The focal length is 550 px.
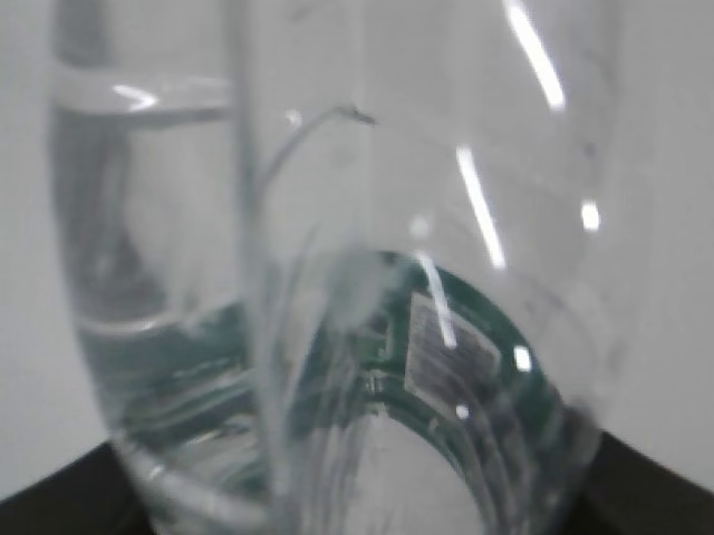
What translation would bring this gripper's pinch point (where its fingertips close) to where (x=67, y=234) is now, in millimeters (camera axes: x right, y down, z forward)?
(-143, -32, 152)

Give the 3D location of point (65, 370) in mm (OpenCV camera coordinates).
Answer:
(-150, 63, 281)

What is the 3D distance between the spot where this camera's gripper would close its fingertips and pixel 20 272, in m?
0.198

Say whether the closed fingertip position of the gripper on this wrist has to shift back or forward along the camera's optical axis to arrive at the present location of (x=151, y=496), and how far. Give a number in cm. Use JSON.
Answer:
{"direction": "back", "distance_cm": 5.4}

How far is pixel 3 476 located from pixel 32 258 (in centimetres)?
9.6

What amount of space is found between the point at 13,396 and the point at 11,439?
1.9cm

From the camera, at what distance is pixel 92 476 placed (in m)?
0.071

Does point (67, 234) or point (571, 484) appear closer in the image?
point (571, 484)

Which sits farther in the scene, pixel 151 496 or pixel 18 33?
pixel 18 33

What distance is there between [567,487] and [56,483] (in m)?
0.065

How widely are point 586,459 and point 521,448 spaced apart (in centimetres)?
1.4

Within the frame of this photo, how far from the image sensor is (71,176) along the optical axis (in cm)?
27.4

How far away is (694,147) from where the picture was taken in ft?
0.926

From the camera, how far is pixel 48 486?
6.8cm

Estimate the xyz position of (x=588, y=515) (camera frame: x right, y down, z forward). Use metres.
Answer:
(0.026, 0.030, 0.062)

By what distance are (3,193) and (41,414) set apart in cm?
10.6

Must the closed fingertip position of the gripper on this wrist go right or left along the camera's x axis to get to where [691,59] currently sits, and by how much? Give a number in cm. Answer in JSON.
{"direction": "right", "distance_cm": 17.2}

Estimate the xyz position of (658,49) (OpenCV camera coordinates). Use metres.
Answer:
(0.158, -0.104, 0.291)

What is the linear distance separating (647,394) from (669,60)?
0.173 m

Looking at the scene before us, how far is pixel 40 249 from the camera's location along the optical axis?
0.262 metres

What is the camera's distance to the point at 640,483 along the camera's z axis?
69 millimetres

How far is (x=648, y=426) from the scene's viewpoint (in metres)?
0.274

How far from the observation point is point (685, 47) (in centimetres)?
28.5

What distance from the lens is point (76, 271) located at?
0.274 meters
